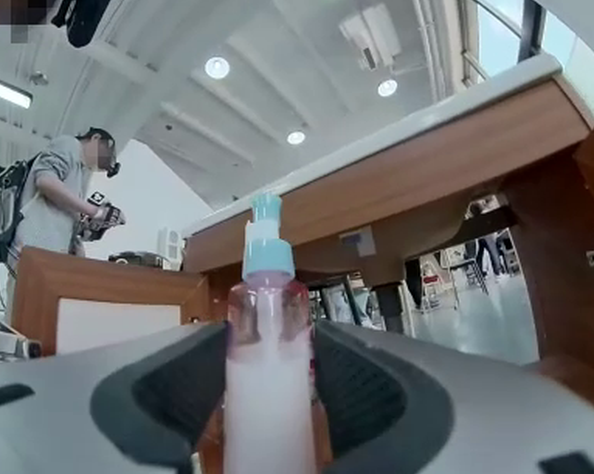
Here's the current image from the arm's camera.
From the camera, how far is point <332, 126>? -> About 674.0 cm.
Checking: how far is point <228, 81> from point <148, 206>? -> About 364.7 cm.
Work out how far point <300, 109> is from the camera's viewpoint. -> Roughly 604.7 cm from the viewpoint.
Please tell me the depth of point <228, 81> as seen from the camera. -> 470.9 cm.
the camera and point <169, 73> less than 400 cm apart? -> yep
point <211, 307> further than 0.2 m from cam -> yep
